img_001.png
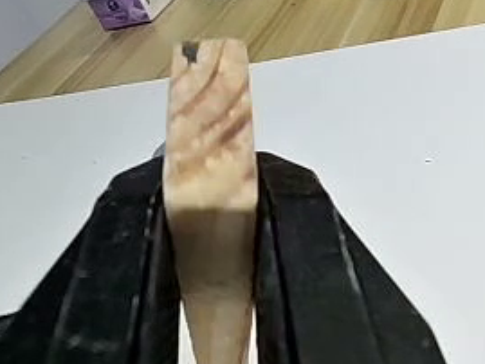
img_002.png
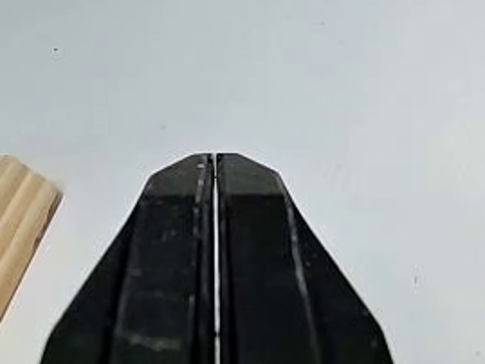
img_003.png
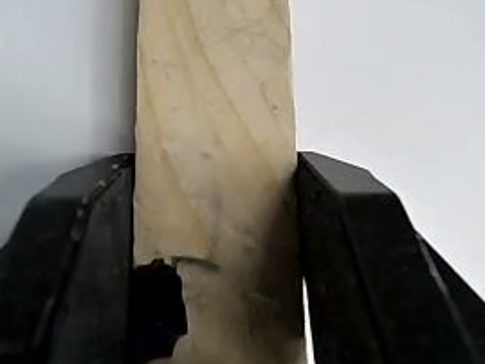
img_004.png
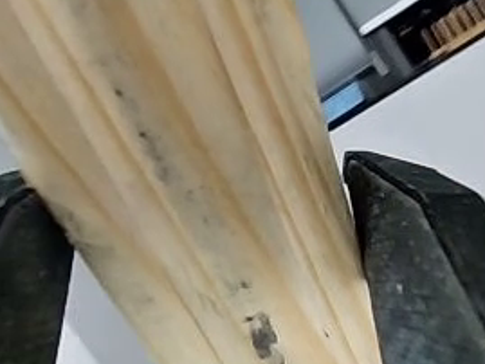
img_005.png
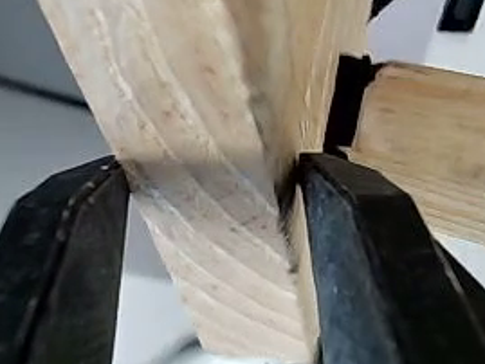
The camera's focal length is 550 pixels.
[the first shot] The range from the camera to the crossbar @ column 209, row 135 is 8.2 centimeters.
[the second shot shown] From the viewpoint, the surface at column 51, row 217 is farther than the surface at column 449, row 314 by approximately 8.4 centimeters.
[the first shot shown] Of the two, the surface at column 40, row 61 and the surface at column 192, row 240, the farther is the surface at column 40, row 61.
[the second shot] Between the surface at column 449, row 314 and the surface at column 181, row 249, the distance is 7.9 centimeters.
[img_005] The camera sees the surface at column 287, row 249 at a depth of 10.8 centimeters.
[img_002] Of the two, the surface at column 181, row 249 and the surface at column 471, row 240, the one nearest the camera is the surface at column 181, row 249.
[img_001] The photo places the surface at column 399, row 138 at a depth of 38.9 centimeters.
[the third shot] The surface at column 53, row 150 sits 9.6 centimeters from the camera.
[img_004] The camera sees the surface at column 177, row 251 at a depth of 8.4 centimeters.
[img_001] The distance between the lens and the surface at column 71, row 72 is 87.4 centimeters.
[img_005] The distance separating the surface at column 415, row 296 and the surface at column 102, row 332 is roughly 4.2 centimeters.
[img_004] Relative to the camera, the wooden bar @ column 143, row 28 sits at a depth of 7.0 centimeters.
